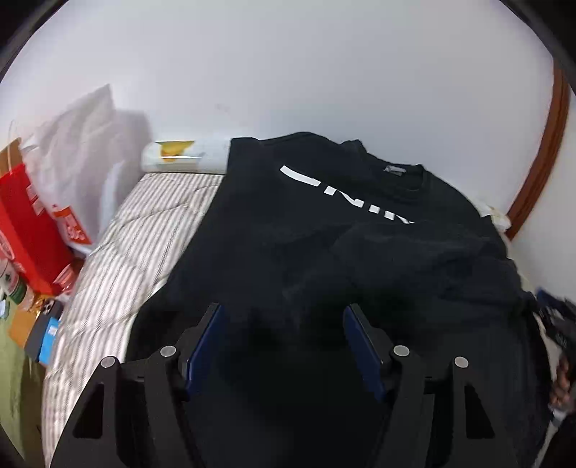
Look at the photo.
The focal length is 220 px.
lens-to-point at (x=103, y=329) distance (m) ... 0.134
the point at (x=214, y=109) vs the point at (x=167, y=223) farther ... point at (x=214, y=109)
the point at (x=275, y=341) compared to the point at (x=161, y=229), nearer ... point at (x=275, y=341)
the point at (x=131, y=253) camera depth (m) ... 0.195
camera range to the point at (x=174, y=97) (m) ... 0.266
